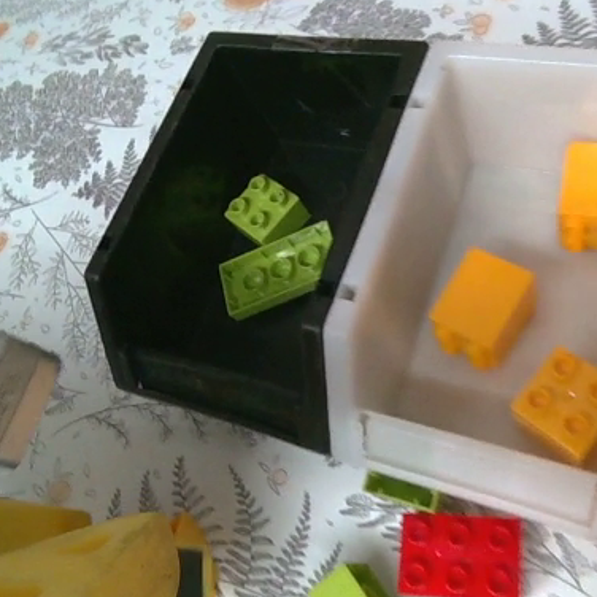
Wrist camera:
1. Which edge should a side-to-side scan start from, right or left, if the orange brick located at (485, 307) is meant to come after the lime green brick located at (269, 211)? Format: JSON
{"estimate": "left"}
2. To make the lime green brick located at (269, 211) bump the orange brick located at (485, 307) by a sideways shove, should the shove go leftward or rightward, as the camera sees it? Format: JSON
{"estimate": "rightward"}
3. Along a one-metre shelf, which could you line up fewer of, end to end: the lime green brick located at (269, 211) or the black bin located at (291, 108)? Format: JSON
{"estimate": "the black bin"}
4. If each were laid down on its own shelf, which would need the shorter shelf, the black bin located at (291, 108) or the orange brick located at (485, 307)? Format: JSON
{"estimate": "the orange brick"}
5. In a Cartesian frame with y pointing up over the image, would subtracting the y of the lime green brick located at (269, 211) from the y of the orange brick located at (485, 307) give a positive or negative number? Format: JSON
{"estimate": "negative"}
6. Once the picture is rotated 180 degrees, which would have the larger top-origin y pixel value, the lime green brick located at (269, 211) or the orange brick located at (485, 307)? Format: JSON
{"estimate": "the lime green brick"}
